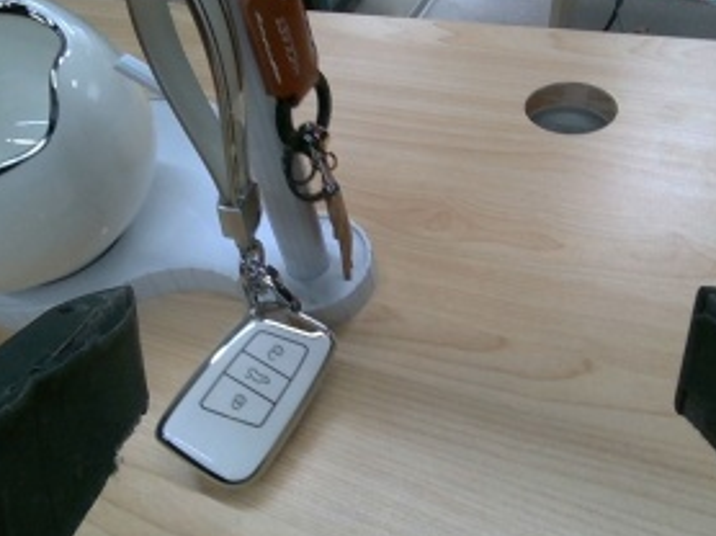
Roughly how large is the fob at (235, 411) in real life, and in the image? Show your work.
Physical span ≈ 6.4 cm
Opposite edges: (198, 464), (305, 315)
Span in the image = √((305 − 198)² + (464 − 315)²) = 183 px
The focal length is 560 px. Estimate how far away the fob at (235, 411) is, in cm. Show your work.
Depth = focal length × physical span / span in the image = 560 × 6.4 / 183 = 19.6 cm
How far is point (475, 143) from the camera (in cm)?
30.6
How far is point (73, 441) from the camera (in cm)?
6.8
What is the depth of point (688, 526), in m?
0.175
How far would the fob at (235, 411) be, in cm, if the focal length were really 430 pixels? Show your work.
Depth = focal length × physical span / span in the image = 430 × 6.4 / 183 = 15.0 cm
